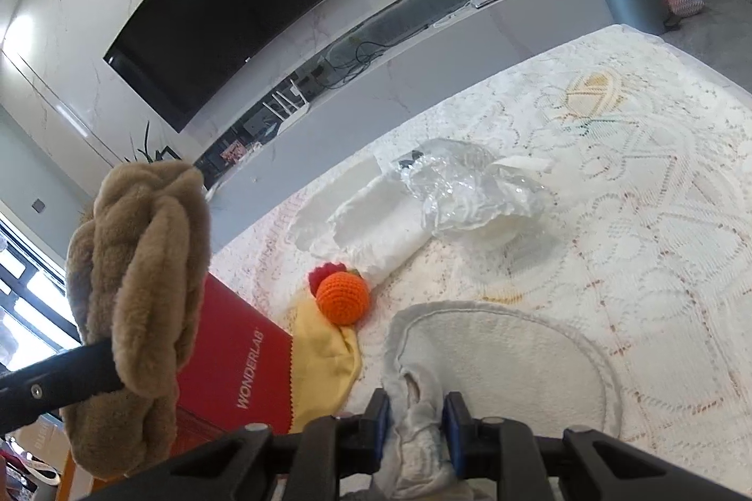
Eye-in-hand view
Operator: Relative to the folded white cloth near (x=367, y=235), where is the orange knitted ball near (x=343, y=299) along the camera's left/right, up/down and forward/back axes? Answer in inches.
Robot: left: 0.5 inches, down: 2.2 inches, back: 1.5 inches
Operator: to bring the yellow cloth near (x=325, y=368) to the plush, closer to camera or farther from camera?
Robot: closer
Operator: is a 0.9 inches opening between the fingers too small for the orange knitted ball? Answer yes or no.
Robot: yes
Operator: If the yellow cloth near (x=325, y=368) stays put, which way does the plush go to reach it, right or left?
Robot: right
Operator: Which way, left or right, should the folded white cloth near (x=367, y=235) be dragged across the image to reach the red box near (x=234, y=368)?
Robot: left
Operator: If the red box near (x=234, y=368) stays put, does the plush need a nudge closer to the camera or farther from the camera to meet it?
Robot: farther
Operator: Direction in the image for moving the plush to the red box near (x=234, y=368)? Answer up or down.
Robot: down
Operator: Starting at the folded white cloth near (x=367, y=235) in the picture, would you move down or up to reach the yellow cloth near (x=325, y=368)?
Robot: down
